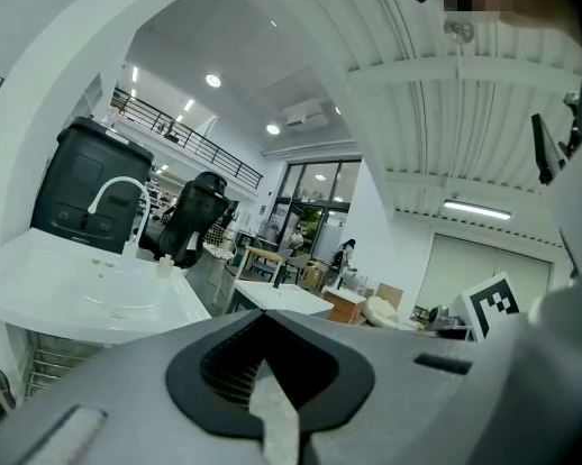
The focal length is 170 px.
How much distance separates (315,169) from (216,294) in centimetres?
612.9

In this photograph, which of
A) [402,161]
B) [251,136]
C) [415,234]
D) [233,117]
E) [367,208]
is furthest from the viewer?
[251,136]

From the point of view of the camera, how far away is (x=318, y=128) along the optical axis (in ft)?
18.970

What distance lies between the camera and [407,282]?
3.836 metres

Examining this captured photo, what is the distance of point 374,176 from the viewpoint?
277.7 cm

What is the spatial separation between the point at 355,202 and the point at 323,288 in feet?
8.714

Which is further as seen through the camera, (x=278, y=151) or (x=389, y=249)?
(x=278, y=151)

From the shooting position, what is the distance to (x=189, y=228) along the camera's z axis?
1180 mm

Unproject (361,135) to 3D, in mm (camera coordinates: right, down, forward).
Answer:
(896, -1187, 1893)

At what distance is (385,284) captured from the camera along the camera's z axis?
4071mm

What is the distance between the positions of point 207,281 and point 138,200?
4.926 ft

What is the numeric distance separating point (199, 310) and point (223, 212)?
110.5 centimetres

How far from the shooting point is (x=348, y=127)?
1833 millimetres

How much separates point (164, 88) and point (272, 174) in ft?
17.343

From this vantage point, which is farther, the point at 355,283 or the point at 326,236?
the point at 326,236

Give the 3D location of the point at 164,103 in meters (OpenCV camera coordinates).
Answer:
(-3.918, -4.203, 3.715)

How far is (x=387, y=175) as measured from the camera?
9.242ft

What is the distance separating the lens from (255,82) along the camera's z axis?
4120 millimetres

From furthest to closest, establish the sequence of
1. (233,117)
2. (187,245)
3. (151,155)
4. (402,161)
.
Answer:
(233,117) → (402,161) → (187,245) → (151,155)

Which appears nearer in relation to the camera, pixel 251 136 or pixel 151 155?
pixel 151 155

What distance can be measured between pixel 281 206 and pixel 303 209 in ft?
3.672

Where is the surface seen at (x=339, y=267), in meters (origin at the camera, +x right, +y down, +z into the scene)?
(1.272, 0.913, 4.346)

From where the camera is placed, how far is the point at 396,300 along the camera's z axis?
3.820 metres
